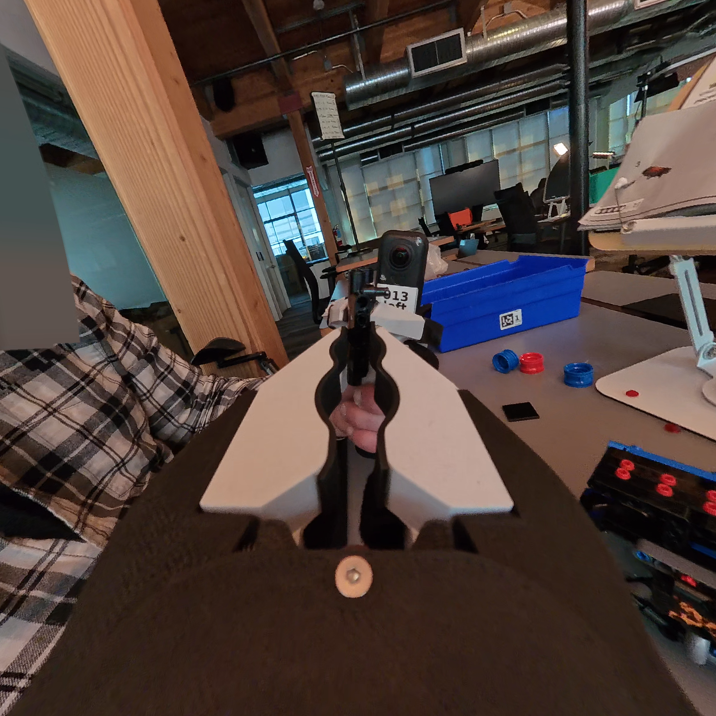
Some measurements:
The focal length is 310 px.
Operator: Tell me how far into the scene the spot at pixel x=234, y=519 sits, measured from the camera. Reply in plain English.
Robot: Looking through the camera, the spot at pixel x=234, y=519 is about 61mm away.
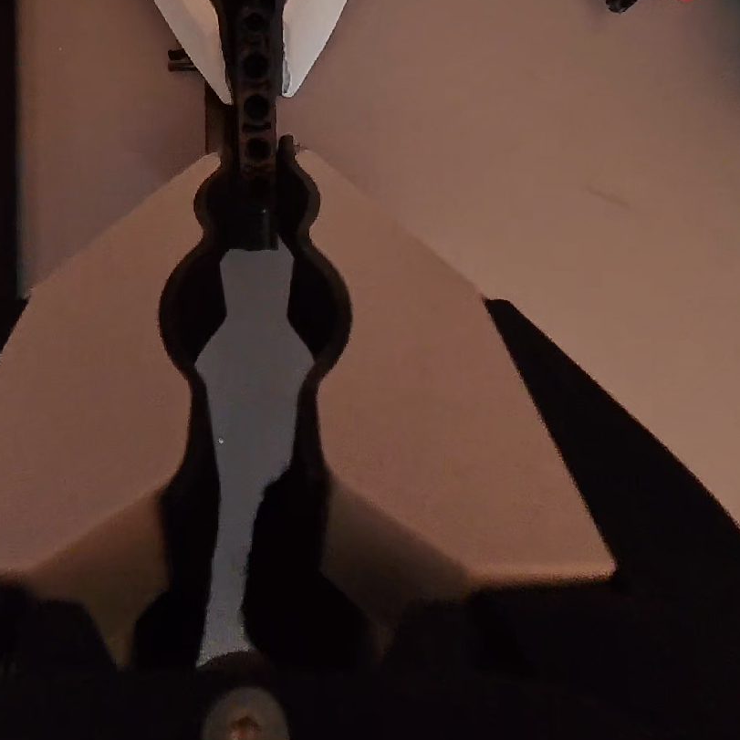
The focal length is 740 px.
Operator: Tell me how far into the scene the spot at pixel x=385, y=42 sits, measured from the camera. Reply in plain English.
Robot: Looking through the camera, the spot at pixel x=385, y=42 is about 163mm away.
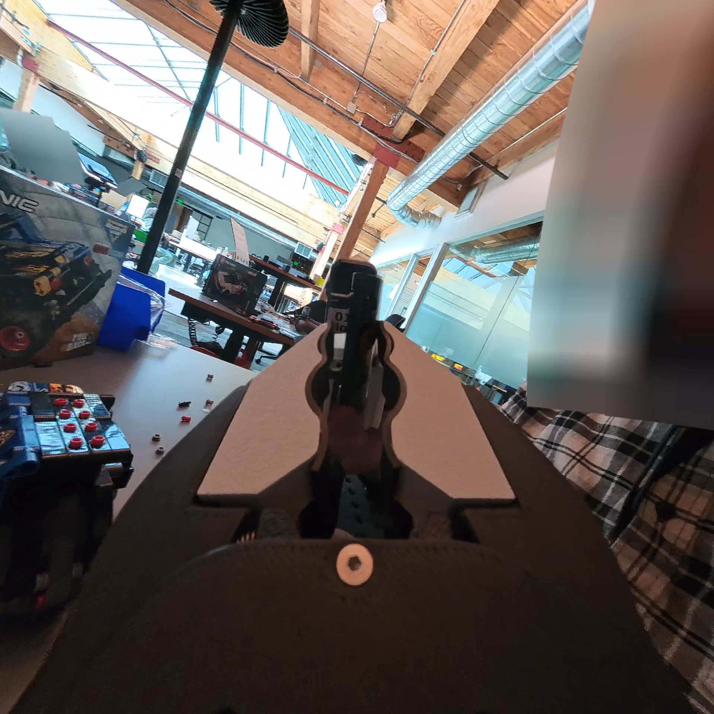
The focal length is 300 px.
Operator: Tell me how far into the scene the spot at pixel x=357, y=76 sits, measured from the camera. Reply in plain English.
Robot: Looking through the camera, the spot at pixel x=357, y=76 is about 2840mm away.
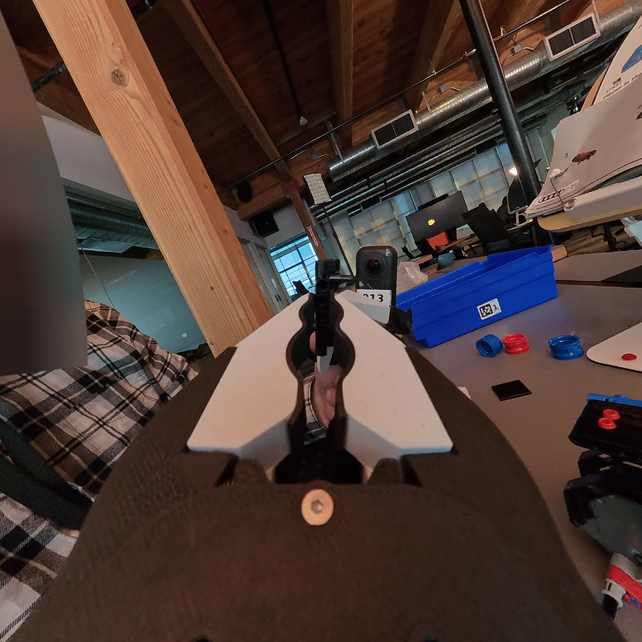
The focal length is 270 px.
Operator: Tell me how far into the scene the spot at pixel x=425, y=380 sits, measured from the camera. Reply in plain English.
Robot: Looking through the camera, the spot at pixel x=425, y=380 is about 82mm away.
